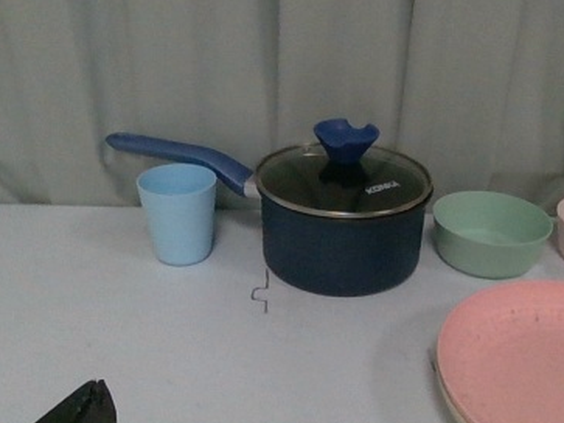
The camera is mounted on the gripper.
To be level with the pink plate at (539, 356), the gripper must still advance 30.6 centimeters.
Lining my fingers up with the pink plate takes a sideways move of 18.4 centimeters right.
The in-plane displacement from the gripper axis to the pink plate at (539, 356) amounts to 18.4 centimeters right and 24.4 centimeters down.
